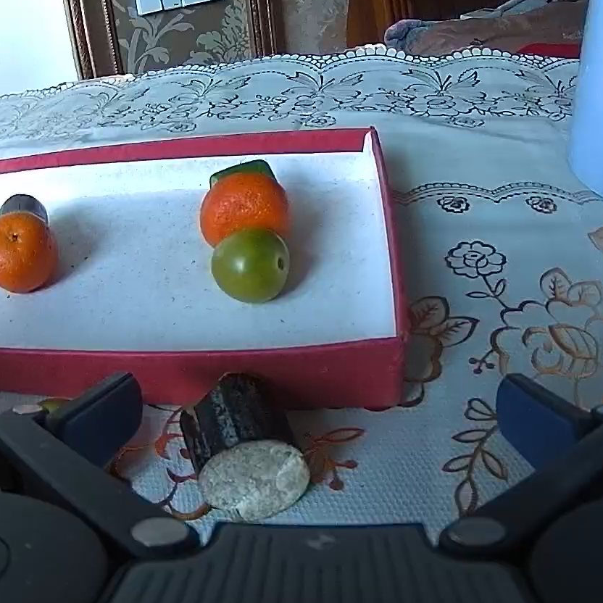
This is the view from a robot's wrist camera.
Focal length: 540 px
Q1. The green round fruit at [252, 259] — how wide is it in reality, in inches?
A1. 1.3 in.

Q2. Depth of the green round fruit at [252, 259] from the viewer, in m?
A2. 0.226 m.

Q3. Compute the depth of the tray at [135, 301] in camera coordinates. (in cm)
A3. 24.9 cm.

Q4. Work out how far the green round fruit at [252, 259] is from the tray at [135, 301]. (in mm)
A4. 67 mm.

